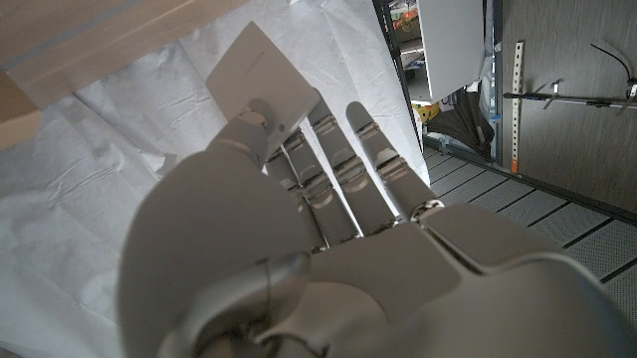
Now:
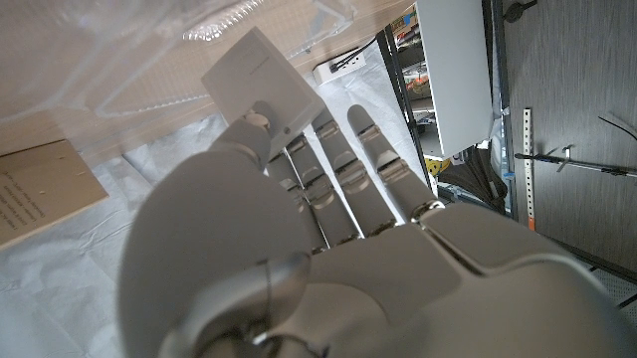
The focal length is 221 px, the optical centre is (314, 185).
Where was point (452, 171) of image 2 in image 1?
[441, 119]
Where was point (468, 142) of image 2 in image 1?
[457, 85]
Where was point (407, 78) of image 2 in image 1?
[395, 12]
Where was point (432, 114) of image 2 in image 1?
[422, 56]
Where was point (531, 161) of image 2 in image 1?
[519, 100]
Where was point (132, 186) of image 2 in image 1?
[93, 130]
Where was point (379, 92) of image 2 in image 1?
[359, 13]
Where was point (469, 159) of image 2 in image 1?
[458, 103]
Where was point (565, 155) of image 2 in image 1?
[553, 91]
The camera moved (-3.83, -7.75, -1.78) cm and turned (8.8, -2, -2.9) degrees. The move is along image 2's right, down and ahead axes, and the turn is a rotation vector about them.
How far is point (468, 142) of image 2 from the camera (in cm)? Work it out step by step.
In image 1: (457, 85)
Lens distortion: small, but non-square pixels can throw off triangulation
Depth ~ 178.0 cm
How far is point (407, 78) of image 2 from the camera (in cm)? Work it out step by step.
In image 1: (395, 12)
Lens distortion: small, but non-square pixels can throw off triangulation
Depth ~ 179.8 cm
